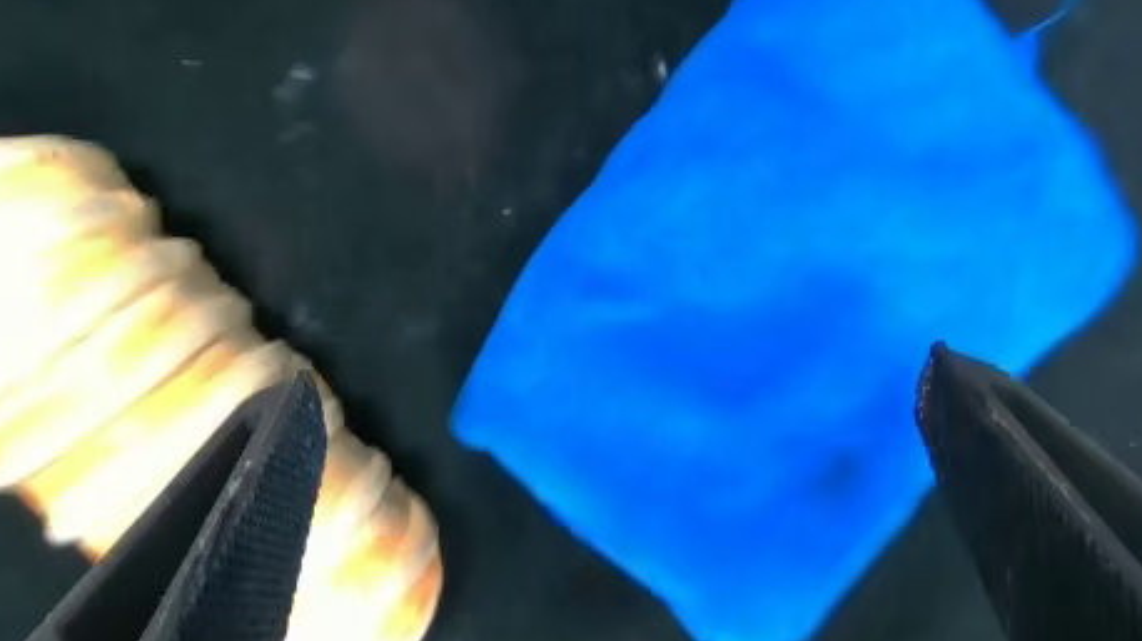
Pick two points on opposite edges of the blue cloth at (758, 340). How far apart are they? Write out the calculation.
Physical span ≈ 15.1 cm
Edge pixels: (588, 543), (1014, 37)
Apparent span = √((1014 - 588)² + (543 - 37)²) = 661 px
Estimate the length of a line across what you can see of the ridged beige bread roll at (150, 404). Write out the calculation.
Physical span ≈ 6.0 cm
Edge pixels: (39, 513), (248, 310)
Apparent span = √((248 - 39)² + (513 - 310)²) = 291 px
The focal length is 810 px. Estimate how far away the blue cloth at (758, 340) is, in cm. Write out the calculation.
Depth = focal length × physical span / apparent span = 810 × 15.1 / 661 = 18.5 cm
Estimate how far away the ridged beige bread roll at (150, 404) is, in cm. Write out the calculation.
Depth = focal length × physical span / apparent span = 810 × 6.0 / 291 = 16.7 cm
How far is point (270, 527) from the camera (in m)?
0.103
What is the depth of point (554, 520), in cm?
22.1
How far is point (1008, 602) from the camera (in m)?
0.097
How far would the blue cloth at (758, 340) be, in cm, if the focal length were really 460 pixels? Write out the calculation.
Depth = focal length × physical span / apparent span = 460 × 15.1 / 661 = 10.5 cm
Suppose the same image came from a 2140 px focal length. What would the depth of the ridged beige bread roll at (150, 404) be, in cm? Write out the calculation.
Depth = focal length × physical span / apparent span = 2140 × 6.0 / 291 = 44.1 cm
